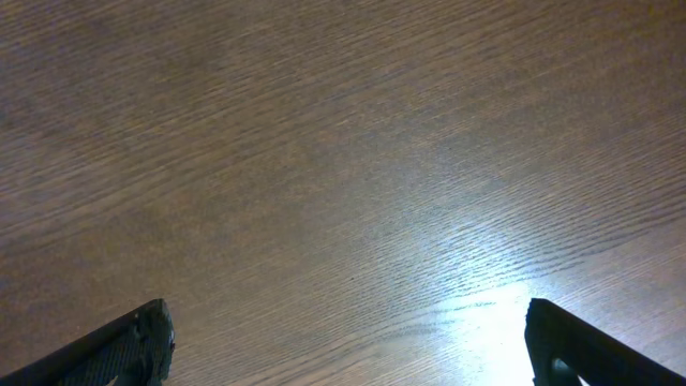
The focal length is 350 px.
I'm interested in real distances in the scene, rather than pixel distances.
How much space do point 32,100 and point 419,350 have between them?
298mm

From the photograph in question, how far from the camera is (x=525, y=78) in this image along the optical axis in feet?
0.757

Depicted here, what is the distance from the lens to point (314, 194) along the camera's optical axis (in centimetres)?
22.7

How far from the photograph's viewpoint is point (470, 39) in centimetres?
22.1

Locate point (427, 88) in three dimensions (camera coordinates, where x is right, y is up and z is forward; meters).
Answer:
(0.056, 0.066, 0.223)

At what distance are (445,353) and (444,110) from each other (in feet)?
0.596

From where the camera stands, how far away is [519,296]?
0.265 m

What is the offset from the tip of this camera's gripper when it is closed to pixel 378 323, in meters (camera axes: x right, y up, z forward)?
(0.029, -0.061, 0.158)

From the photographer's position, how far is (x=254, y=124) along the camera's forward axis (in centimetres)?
21.4

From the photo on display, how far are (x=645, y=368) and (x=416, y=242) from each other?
18.3 cm

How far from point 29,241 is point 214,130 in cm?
13.2

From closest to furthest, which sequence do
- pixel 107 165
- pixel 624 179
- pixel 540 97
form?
pixel 107 165, pixel 540 97, pixel 624 179

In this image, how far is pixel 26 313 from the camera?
0.218 m

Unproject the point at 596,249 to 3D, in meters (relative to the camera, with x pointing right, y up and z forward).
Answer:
(0.198, -0.045, 0.266)

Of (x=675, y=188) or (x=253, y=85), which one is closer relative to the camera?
(x=253, y=85)

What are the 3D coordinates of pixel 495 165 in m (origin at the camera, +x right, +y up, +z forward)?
(0.108, 0.018, 0.240)

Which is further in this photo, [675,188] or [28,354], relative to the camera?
[675,188]

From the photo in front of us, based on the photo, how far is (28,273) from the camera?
214 mm

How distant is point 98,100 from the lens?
200mm

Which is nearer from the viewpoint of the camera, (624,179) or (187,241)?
(187,241)

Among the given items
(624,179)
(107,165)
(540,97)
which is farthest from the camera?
(624,179)

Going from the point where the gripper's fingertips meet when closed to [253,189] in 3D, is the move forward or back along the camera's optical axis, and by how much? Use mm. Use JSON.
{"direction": "forward", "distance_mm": 127}

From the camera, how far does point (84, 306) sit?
22.2 centimetres

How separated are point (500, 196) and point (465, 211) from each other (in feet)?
0.089

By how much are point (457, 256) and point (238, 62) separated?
0.641ft

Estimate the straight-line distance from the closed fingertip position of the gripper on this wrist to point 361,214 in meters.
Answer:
0.141

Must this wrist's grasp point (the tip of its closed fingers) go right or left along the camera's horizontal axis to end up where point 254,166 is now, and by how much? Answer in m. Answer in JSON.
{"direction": "left", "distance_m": 0.053}
